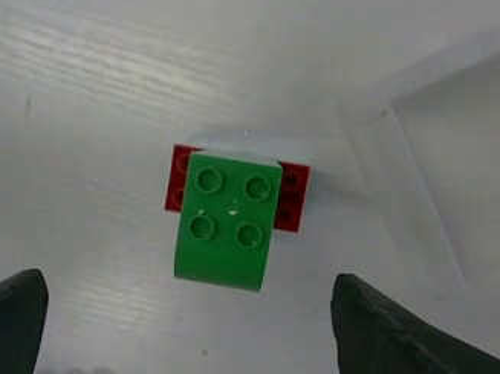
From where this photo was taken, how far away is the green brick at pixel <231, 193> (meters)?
approx. 0.205 meters
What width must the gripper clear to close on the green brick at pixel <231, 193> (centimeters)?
approx. 3.1 centimeters
